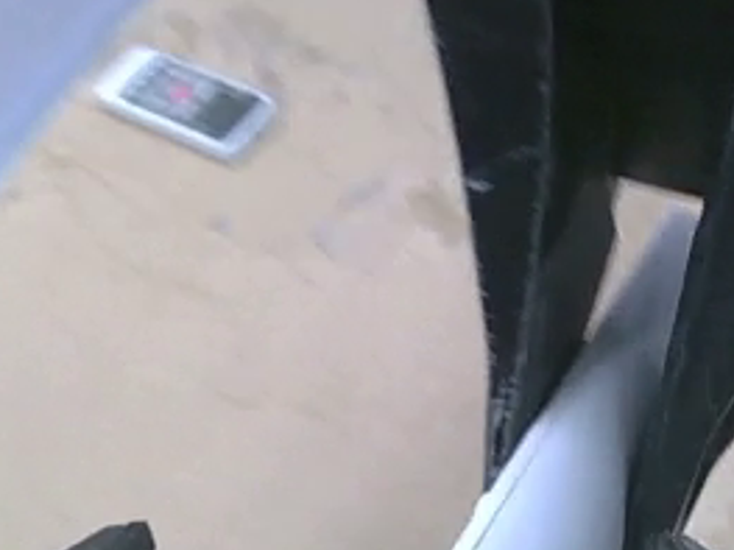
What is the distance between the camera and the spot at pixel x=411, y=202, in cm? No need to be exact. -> Approximately 68 cm.
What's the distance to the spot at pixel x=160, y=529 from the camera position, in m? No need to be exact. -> Approximately 0.58 m.
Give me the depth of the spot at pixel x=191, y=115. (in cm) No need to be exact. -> Approximately 75 cm.
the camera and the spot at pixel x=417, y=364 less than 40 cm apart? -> No.
